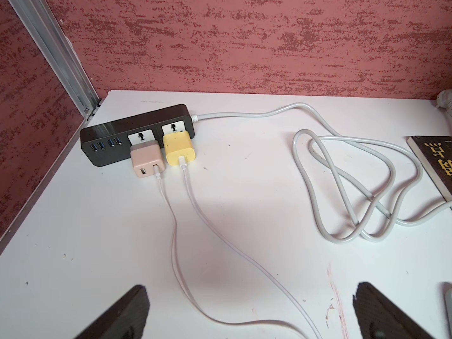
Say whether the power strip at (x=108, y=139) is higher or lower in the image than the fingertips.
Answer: Higher
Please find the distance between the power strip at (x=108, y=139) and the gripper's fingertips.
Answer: Around 31.3 centimeters
